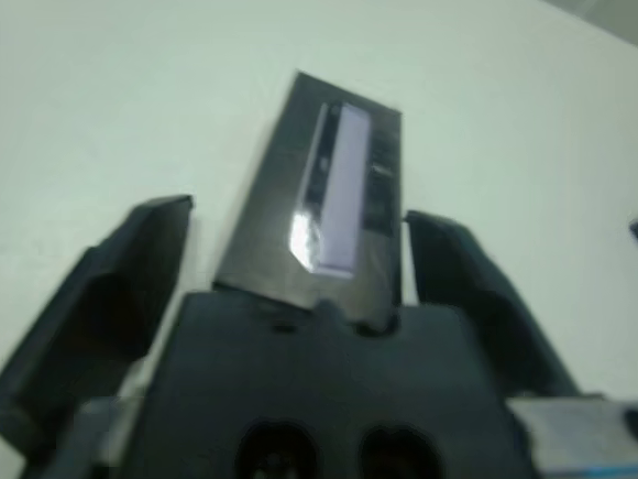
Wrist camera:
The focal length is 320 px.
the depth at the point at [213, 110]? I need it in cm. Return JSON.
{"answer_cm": 14.0}
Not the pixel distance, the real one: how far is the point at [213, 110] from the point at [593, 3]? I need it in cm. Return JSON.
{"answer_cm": 314.2}
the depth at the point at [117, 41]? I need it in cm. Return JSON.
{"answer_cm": 14.1}
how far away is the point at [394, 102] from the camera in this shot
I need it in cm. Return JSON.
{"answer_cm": 19.1}
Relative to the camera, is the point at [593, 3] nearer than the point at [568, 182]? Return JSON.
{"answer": false}
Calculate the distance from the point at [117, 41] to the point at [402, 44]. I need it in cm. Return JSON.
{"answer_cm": 18.4}
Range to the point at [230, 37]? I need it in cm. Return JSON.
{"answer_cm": 17.0}
